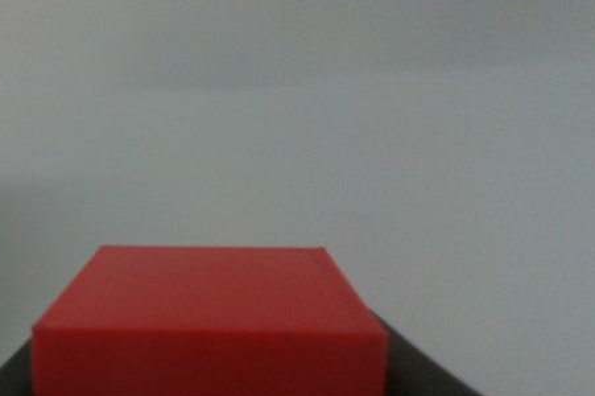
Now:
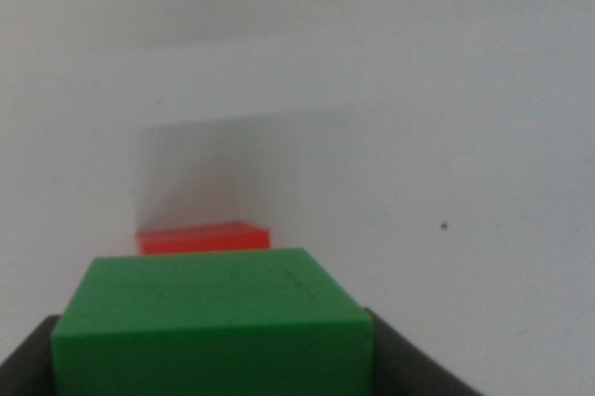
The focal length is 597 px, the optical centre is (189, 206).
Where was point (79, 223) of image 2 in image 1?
hidden
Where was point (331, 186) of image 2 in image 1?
out of view
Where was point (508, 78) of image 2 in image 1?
out of view
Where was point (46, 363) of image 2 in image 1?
on the gripper
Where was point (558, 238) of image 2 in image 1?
out of view
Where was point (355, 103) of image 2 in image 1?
out of view
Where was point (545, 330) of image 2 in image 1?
out of view
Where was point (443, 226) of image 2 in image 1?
out of view
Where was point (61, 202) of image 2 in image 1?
hidden
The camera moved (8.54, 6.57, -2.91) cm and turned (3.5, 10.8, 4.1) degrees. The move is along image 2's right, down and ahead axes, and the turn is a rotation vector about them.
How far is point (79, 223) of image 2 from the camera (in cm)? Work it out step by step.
Match in image 1: hidden, so can't triangulate
Depth by eye ~ 27.0 cm
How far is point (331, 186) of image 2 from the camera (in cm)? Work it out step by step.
Match in image 1: out of view, so can't triangulate
Depth by eye ~ 28.7 cm
